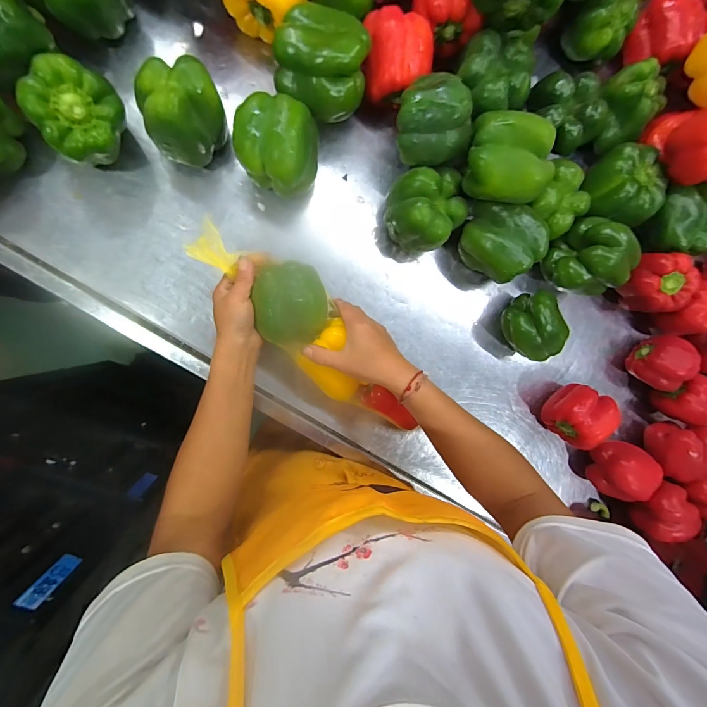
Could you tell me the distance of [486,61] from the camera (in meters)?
0.441

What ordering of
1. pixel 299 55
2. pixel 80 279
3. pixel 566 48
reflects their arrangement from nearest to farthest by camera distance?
1. pixel 299 55
2. pixel 80 279
3. pixel 566 48

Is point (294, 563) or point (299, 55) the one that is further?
point (299, 55)

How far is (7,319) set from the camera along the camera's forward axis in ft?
3.796

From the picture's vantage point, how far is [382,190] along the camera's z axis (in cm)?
51.3

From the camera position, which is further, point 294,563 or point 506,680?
point 294,563

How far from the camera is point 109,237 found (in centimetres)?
46.1

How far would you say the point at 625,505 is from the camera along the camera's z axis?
56.2 centimetres

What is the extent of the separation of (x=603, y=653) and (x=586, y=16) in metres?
0.677

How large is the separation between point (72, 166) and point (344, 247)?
349mm

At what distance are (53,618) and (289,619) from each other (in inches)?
12.62

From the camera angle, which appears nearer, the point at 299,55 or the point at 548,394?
the point at 299,55

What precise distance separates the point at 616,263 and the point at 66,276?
70.4 cm

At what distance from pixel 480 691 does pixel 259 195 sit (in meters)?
0.537

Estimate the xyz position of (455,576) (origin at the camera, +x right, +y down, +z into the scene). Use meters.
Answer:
(0.064, 0.140, 0.221)

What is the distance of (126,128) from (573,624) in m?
0.656

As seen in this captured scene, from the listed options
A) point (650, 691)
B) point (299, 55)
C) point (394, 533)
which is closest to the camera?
point (650, 691)

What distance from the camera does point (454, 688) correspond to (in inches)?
7.05

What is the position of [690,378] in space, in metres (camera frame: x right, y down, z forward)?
(0.481, 0.036, 0.512)

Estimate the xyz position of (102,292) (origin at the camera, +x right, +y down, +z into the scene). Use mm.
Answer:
(-326, -80, 461)

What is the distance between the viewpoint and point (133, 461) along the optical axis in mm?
615

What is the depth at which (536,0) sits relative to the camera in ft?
1.282

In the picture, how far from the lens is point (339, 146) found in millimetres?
500
